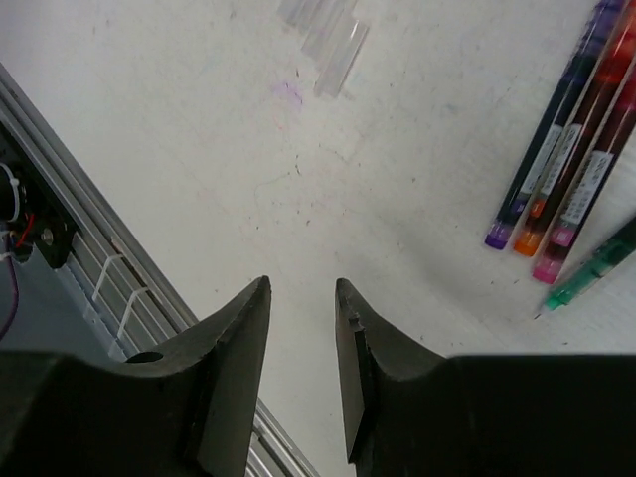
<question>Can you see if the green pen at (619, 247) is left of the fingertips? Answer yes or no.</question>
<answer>No</answer>
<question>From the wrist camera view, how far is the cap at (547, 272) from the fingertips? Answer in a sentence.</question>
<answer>The distance from the fingertips to the cap at (547, 272) is 4.3 inches.</answer>
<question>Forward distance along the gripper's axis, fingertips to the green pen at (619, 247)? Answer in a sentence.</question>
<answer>Depth-wise, along the approach, the green pen at (619, 247) lies in front of the fingers by 0.7 inches.</answer>
